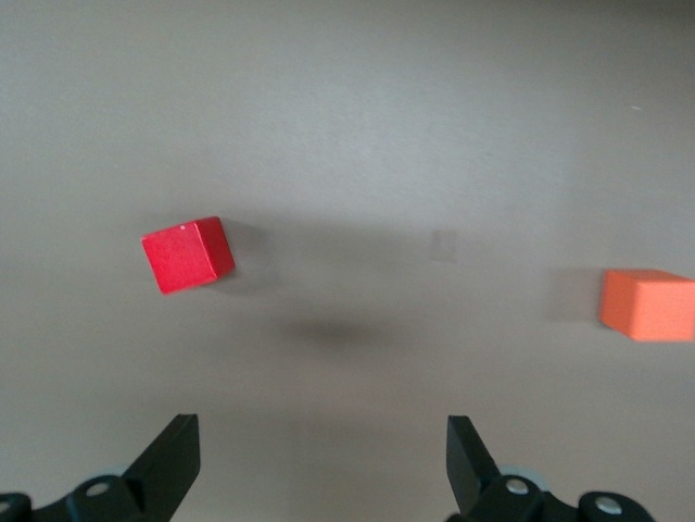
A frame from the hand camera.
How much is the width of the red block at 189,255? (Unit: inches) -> 2.5 in
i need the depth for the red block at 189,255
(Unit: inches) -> 13.1 in
